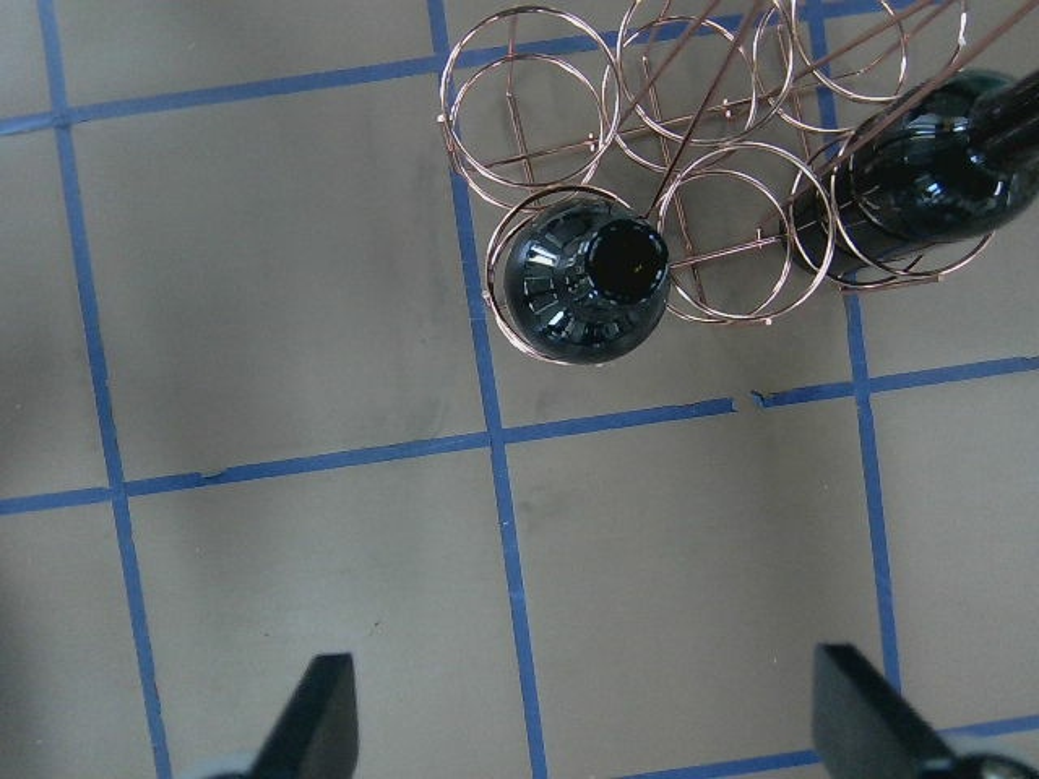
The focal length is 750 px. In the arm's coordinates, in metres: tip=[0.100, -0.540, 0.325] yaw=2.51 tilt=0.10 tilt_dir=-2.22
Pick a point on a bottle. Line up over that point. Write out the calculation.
Bottle: pixel (586, 284)
Where the gripper would land: (543, 484)
Gap right in the image ≈ 0.008 m
Gap up in the image ≈ 0.092 m
Image right, in the arm's axes = (cos(yaw), sin(yaw)) = (cos(2.51), sin(2.51)) = (-0.807, 0.590)
Image up, in the arm's axes = (-sin(yaw), cos(yaw)) = (-0.590, -0.807)
Move = gap right × image right + gap up × image up = 0.008 × (-0.807, 0.590) + 0.092 × (-0.590, -0.807) = (-0.061, -0.070) m
New position = tip + move = (0.100, -0.540) + (-0.061, -0.070) = (0.039, -0.610) m
Distance to move = √((-0.061)² + (-0.070)²) = 0.093 m
Lined up before moving (within 0.02 m)? 0.093 ≥ 0.02, so no
